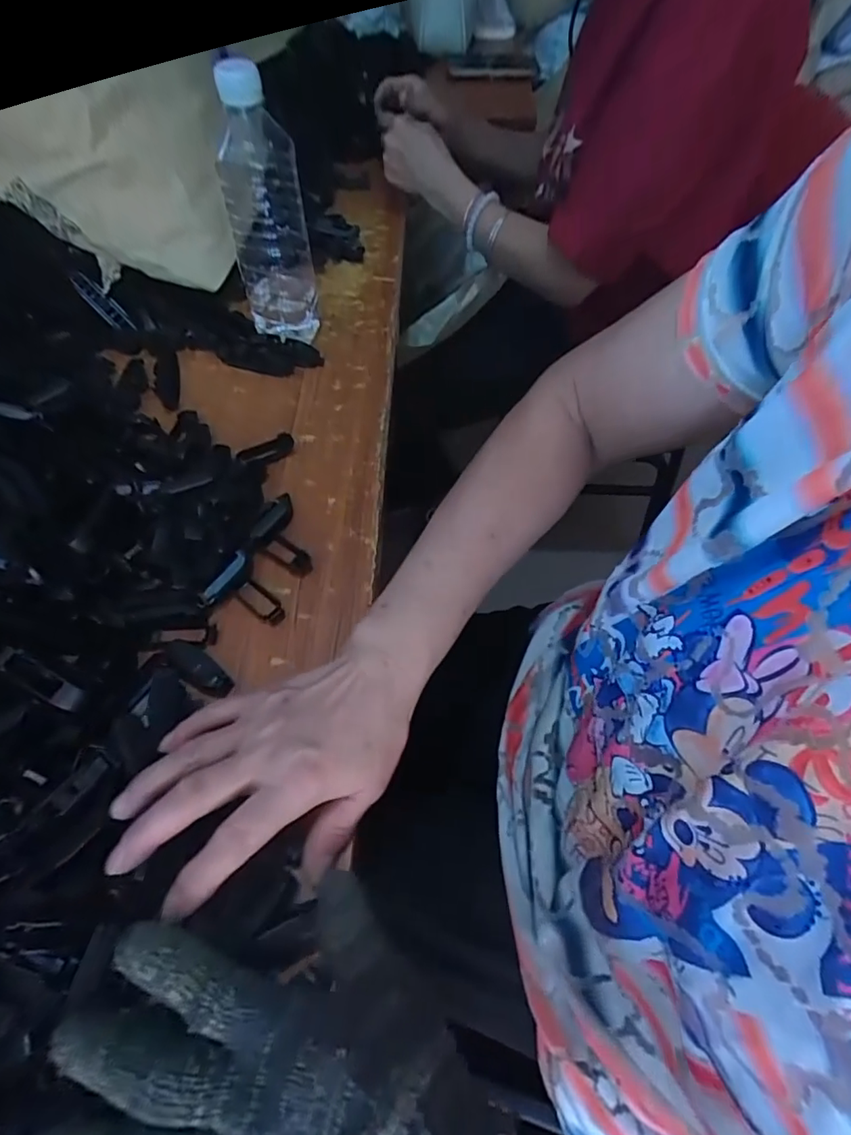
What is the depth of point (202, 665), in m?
0.354
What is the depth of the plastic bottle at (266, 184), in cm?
48.3
